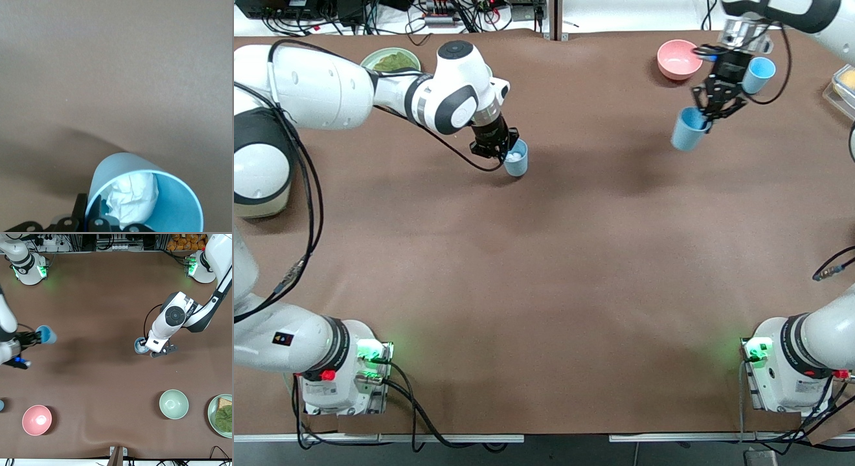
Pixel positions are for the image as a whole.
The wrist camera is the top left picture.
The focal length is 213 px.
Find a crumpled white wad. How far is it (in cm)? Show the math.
Pixel: (132, 198)
Endpoints: (107, 206), (158, 191)
Size in pixels = √((158 − 107)² + (206 − 191)²) = 53 px
Actual size ≈ 4.8 cm
Depth = focal length × actual size / size in pixels = 213 × 4.8 / 53 = 19.3 cm
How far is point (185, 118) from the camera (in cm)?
21.1
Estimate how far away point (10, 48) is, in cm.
18.0
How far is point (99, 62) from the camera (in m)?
0.189
